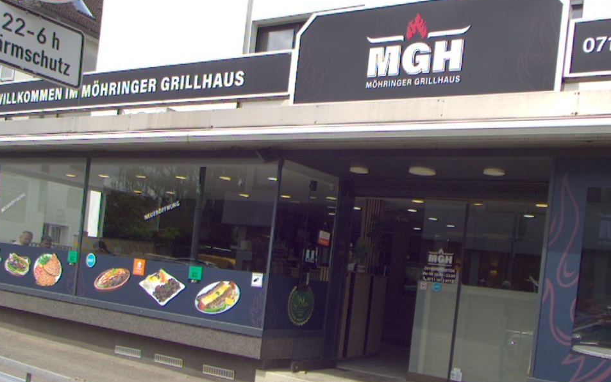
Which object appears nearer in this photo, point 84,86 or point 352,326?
point 84,86

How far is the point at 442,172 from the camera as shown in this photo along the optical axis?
271 inches

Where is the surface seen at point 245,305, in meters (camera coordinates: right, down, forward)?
(-0.70, 1.26, 7.17)

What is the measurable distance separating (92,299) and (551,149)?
240 inches

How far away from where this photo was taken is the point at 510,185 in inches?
279

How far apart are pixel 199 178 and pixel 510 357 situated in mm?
5220

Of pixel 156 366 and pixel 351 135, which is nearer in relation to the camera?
pixel 351 135

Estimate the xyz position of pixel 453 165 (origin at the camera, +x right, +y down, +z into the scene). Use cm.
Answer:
(147, -24, 638)

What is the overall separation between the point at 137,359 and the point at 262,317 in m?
2.16

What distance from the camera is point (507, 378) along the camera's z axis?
689 cm

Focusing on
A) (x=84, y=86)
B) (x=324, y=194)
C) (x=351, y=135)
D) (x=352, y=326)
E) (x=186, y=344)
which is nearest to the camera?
(x=84, y=86)

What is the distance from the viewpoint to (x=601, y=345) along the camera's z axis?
17.1 ft

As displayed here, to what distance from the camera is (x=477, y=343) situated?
23.4 feet

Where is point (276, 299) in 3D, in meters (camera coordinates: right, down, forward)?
(-0.33, 1.19, 7.15)

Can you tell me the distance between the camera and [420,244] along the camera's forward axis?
17.1m

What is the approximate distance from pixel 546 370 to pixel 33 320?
24.0 feet

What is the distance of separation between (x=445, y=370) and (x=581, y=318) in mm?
2303

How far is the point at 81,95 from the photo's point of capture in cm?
360

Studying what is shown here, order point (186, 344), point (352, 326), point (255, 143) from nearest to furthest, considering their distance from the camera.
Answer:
point (255, 143), point (186, 344), point (352, 326)

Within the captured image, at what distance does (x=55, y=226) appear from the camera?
20806 mm

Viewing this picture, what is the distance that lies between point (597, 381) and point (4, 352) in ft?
22.6

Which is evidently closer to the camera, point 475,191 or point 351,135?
point 351,135

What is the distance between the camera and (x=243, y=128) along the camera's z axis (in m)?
7.49
